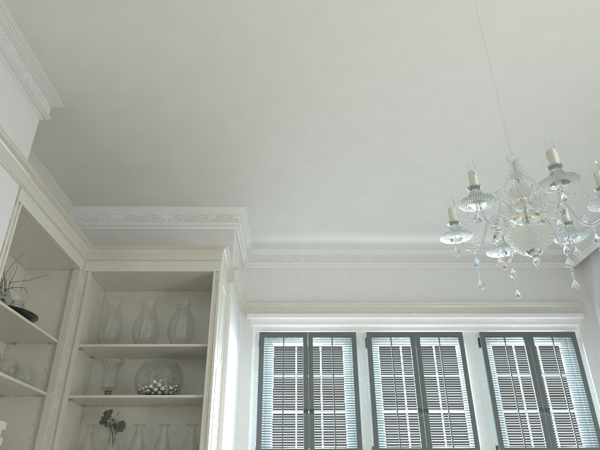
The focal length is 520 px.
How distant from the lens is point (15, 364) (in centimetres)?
294

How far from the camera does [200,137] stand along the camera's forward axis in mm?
3456

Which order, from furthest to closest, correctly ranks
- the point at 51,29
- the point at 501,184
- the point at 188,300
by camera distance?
the point at 501,184 → the point at 188,300 → the point at 51,29

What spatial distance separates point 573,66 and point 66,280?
11.3 ft

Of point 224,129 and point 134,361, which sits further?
point 134,361

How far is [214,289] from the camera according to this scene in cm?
360

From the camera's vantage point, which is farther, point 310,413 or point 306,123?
point 310,413

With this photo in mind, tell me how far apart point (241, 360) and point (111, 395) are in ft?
4.70

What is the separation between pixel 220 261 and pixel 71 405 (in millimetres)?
1336

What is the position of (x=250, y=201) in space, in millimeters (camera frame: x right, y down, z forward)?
(-399, -191, 4192)

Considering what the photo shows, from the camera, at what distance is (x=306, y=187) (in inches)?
158

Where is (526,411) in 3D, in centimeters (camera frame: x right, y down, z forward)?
(193, 159, 444)

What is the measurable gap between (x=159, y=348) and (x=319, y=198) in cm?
166

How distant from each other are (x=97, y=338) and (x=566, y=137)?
347 cm

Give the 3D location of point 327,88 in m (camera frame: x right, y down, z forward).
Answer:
(0.16, -0.80, 3.05)

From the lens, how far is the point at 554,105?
3195 mm

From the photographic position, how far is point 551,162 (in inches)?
67.2

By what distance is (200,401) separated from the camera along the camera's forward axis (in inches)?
134

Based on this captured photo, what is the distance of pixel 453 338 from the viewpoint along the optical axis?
15.5 feet

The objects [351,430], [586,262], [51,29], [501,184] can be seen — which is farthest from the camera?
[586,262]

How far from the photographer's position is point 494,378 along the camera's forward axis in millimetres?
4485

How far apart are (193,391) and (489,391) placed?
98.7 inches

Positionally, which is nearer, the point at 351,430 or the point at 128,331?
the point at 128,331
